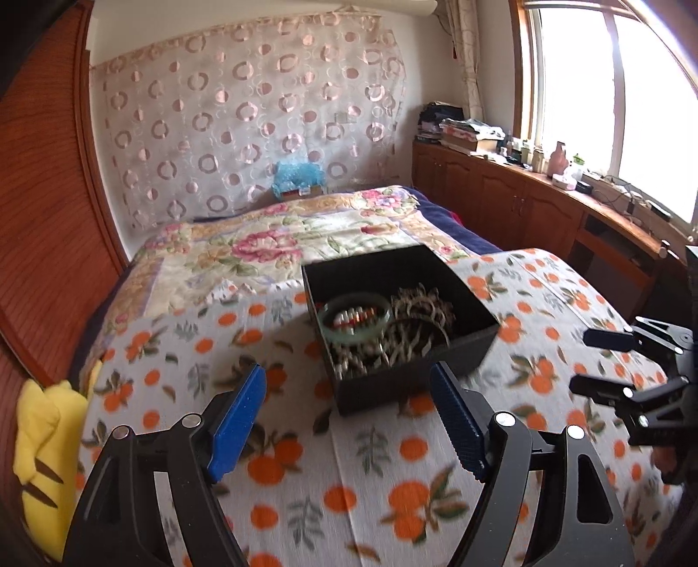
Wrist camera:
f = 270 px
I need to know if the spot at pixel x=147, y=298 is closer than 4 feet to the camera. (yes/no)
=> Yes.
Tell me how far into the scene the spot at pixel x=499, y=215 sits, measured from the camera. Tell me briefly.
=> 4 feet.
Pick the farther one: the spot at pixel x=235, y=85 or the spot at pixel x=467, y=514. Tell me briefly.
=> The spot at pixel x=235, y=85 lies farther out.
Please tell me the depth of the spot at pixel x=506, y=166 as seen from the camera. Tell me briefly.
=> The spot at pixel x=506, y=166 sits about 4 feet away.
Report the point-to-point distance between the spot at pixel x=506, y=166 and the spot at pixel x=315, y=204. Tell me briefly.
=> I get 4 feet.
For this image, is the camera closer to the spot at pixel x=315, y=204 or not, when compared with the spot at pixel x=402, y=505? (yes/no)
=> No.
